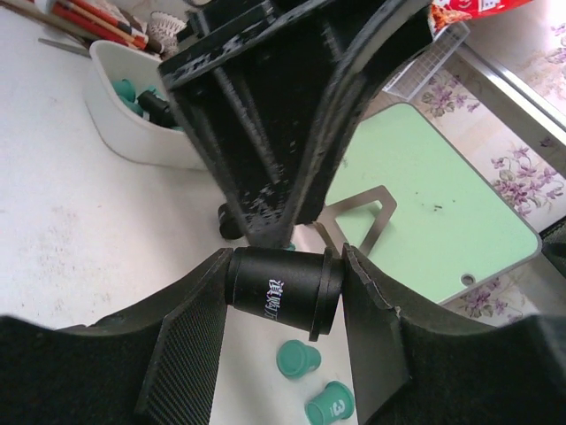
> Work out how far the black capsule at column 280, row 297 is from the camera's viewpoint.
12.7 cm.
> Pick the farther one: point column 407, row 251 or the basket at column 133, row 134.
Point column 407, row 251.
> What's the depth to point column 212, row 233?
42.5 cm.
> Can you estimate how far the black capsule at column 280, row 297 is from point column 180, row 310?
5.3 cm.
